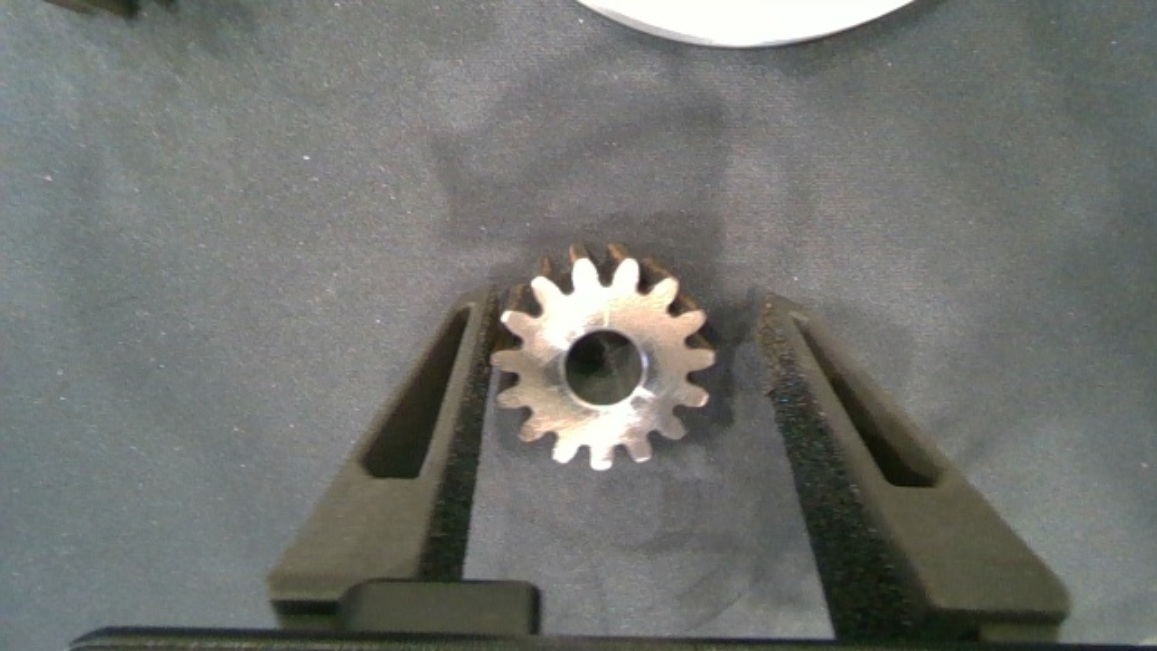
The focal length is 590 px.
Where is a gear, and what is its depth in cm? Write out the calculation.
Position in the image: (604, 358)
Endpoints: (523, 311), (673, 406)
Apparent span = √((673 - 523)² + (406 - 311)²) = 178 px
Real span ≈ 3.4 cm
Distance = focal length · real span / apparent span = 590 · 3.4 / 178 = 11.3 cm
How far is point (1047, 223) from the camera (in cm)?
13.3
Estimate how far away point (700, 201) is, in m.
0.127
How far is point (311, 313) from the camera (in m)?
0.129
